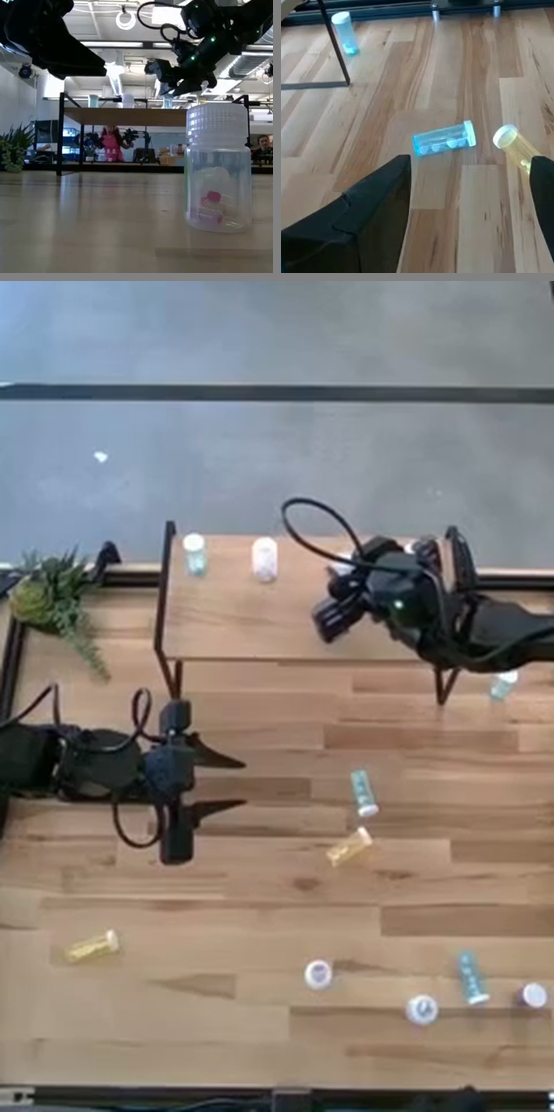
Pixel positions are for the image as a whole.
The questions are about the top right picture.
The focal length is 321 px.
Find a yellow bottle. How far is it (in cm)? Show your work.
Position in the image: (515, 145)
Opposite edges: (509, 156), (526, 139)
Apparent size = √((526 − 509)² + (156 − 139)²) = 24 px
Real size ≈ 2.3 cm
Depth = focal length × real size / apparent size = 321 × 2.3 / 24 = 30.8 cm
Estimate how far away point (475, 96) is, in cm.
39.7
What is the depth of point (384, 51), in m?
0.505
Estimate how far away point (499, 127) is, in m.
0.351
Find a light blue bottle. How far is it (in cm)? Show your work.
Position in the image: (444, 139)
Opposite edges: (413, 145), (473, 132)
Apparent size = √((473 − 413)² + (145 − 132)²) = 61 px
Real size ≈ 6.3 cm
Depth = focal length × real size / apparent size = 321 × 6.3 / 61 = 33.2 cm
